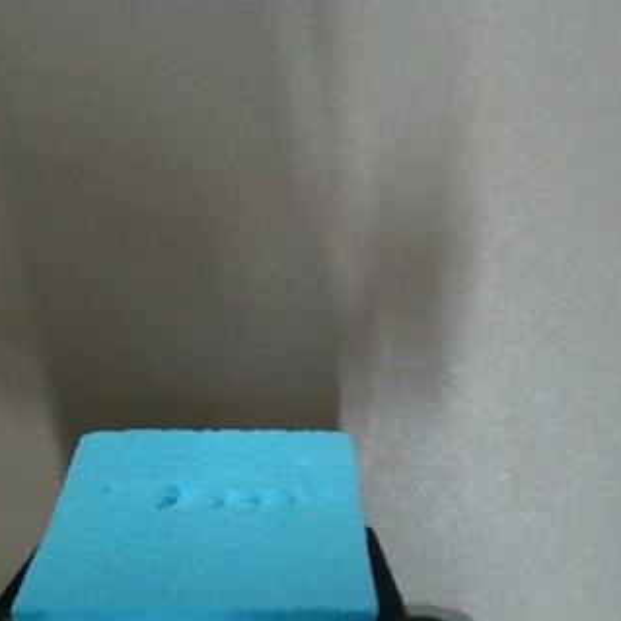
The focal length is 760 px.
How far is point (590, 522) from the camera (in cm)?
18.0
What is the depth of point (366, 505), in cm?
18.3
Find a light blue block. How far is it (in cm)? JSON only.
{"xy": [197, 604], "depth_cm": 11.4}
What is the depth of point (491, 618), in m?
0.19
